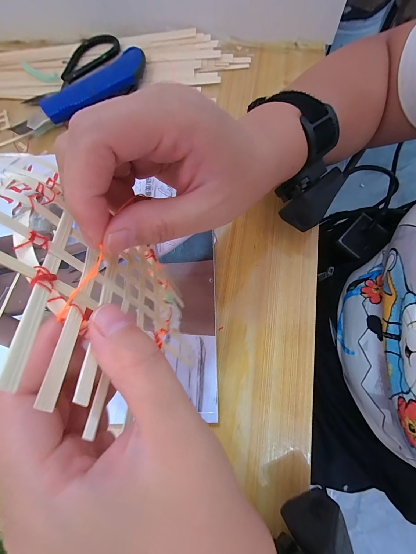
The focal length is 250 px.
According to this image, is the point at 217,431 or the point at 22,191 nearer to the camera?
the point at 217,431

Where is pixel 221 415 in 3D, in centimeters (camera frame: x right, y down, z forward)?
(1.1, 11.6, 20.5)

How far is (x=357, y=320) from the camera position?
282 millimetres

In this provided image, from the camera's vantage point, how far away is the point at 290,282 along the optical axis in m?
0.239

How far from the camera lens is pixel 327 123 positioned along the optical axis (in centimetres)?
19.1

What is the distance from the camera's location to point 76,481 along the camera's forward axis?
75 millimetres

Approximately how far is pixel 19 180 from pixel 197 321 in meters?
0.267

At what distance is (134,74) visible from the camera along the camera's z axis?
12.35 inches

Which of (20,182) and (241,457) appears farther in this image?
(20,182)

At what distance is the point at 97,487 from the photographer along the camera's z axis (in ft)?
0.250

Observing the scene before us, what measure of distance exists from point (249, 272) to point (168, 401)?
0.171 meters

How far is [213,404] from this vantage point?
0.200m

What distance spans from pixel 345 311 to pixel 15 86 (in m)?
0.523

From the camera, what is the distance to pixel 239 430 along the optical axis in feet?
0.667

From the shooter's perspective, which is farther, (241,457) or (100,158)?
(241,457)

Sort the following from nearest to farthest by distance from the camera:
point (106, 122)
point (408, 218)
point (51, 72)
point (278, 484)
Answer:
point (106, 122), point (278, 484), point (408, 218), point (51, 72)

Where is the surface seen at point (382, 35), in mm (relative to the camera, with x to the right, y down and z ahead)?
(158, -219, 228)

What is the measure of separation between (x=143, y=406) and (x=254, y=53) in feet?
1.404

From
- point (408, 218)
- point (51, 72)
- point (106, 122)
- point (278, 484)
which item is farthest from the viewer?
point (51, 72)

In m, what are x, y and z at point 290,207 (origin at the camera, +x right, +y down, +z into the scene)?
(0.073, -0.061, 0.220)

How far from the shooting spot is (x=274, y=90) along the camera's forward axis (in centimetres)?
32.4

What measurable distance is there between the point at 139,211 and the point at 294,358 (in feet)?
0.594

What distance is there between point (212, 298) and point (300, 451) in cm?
14.3
